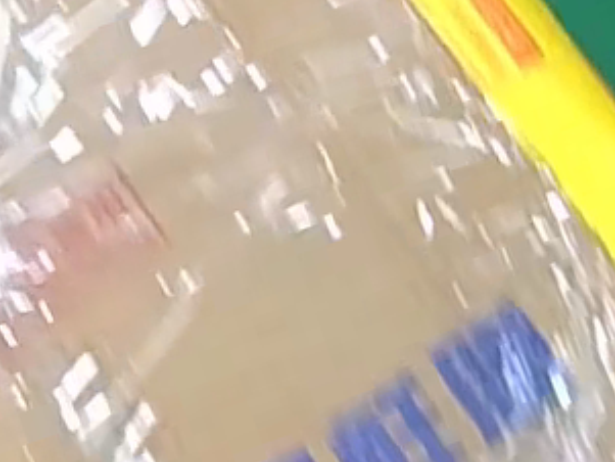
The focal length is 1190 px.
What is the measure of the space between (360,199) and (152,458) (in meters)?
0.101

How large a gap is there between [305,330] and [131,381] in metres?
0.054

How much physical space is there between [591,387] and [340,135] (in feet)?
0.353

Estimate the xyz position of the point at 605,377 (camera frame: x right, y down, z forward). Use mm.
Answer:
(89, 44, 359)

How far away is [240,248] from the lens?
363 mm

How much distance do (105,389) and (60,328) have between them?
23mm

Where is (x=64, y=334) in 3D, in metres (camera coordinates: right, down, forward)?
(-0.073, 0.031, 0.351)

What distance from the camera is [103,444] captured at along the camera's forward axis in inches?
13.52

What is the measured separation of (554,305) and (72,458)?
5.94 inches

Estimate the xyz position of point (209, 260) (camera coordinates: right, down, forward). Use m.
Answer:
(-0.030, 0.009, 0.361)

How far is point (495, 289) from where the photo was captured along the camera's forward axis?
36.3 centimetres

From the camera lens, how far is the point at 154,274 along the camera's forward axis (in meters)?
0.359

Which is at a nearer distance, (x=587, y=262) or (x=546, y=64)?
(x=587, y=262)

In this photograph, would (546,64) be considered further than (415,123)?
Yes

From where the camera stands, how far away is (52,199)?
36.0cm

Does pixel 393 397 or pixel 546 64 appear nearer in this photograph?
pixel 393 397

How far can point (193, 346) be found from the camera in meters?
0.354

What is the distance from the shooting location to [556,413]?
0.356 meters

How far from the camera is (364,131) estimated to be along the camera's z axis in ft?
1.222

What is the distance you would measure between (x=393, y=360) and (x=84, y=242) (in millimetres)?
100

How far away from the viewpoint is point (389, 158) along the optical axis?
371mm
